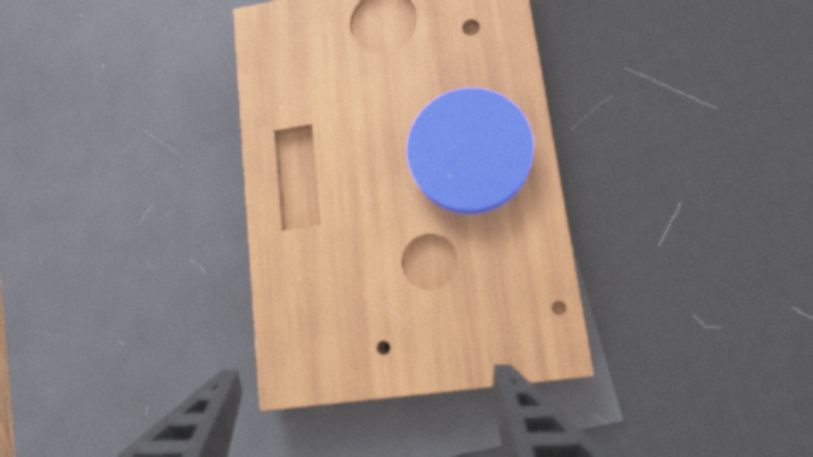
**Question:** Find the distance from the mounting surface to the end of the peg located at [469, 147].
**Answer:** About 0.011 metres.

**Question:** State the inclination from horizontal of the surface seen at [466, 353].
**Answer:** About 0°.

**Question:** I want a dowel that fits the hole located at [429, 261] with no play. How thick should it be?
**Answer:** About 0.023 metres.

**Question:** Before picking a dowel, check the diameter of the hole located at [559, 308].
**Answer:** About 0.006 metres.

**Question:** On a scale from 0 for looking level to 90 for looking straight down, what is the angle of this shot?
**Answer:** About 77°.

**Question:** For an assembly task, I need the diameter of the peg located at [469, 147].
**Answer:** About 0.050 metres.

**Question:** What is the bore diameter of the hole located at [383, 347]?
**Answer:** About 0.006 metres.

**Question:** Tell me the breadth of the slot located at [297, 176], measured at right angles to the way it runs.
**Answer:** About 0.018 metres.

